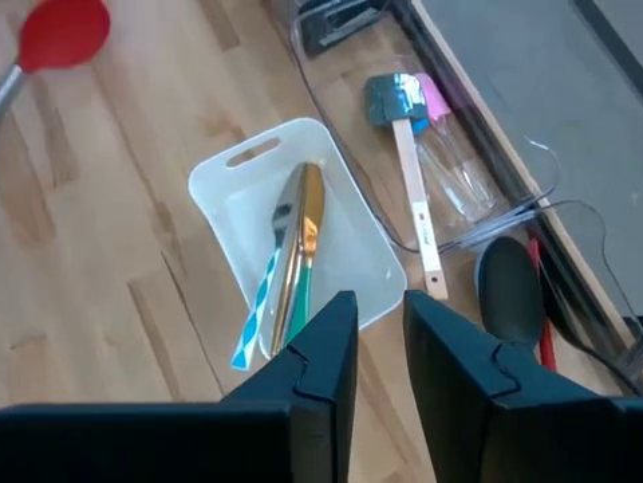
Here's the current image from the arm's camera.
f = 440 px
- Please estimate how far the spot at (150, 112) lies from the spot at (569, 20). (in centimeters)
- It comes to 166.8 centimeters.
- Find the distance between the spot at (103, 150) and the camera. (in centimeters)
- It's roughly 48.9 centimeters from the lens.
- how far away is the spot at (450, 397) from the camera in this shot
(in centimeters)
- 7.2 centimeters from the camera.
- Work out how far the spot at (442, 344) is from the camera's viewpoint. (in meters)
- It's 0.076 meters away.
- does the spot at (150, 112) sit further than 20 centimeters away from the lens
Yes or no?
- Yes
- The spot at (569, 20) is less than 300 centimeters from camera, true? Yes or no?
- Yes
